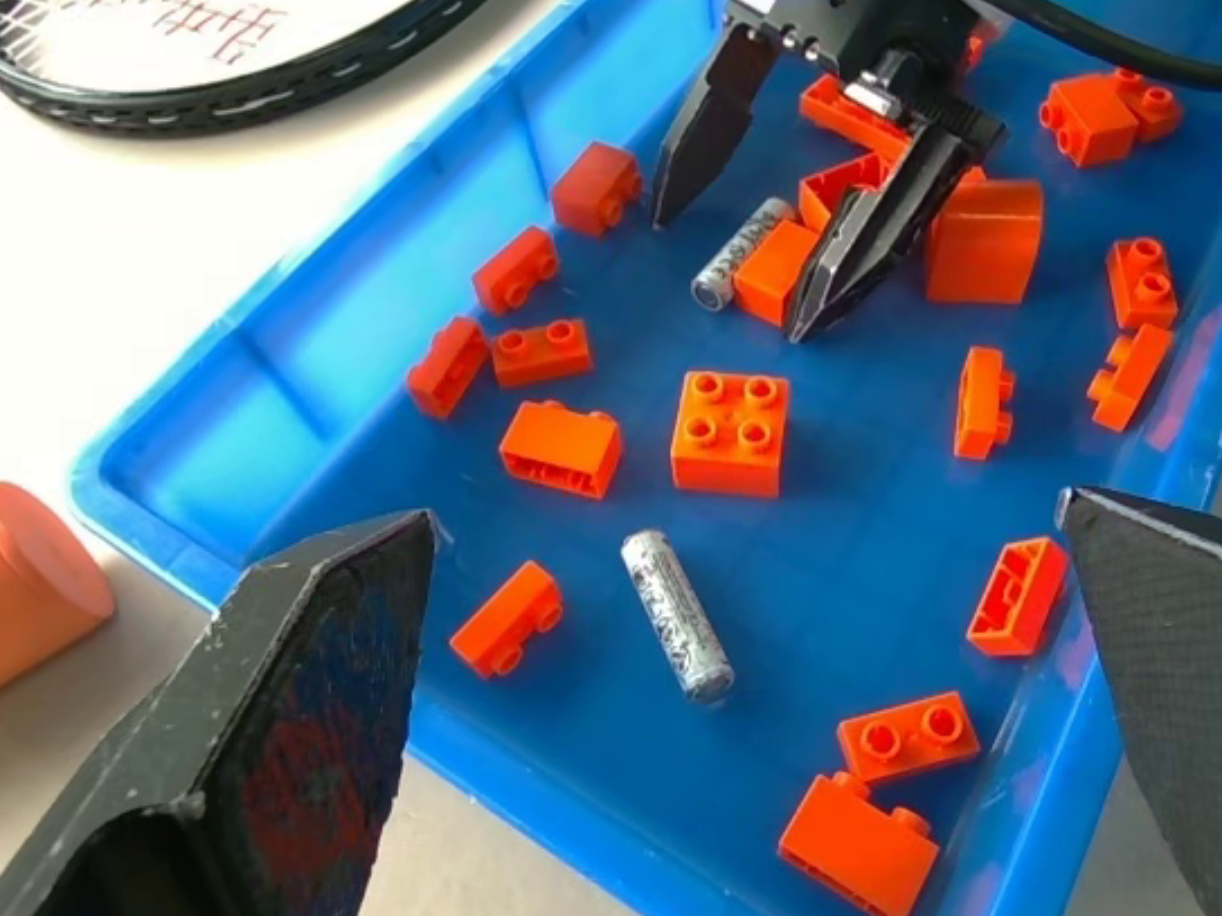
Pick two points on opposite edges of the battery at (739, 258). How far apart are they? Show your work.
Actual size ~ 4.5 cm
Edges: (700, 304), (786, 203)
Size in the image = sqrt((786 - 700)**2 + (304 - 203)**2) = 133 px
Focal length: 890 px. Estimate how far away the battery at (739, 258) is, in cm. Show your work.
Depth = focal length * actual size / size in the image = 890 * 4.5 / 133 = 30.1 cm
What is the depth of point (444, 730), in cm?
17.0
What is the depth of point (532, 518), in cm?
25.3
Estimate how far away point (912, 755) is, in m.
0.20
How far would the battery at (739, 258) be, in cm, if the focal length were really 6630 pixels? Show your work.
Depth = focal length * actual size / size in the image = 6630 * 4.5 / 133 = 224.3 cm
